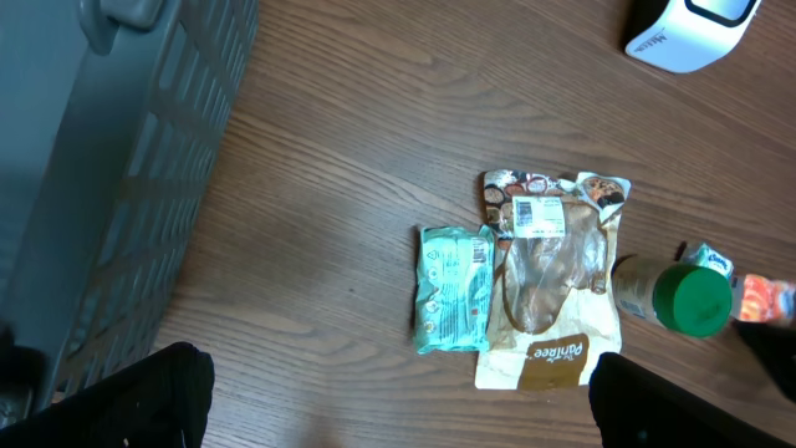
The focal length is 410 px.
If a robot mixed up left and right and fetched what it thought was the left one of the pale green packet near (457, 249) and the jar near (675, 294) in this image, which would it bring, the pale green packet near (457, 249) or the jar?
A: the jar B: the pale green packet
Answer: A
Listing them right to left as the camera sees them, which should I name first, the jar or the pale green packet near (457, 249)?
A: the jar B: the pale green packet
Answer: A
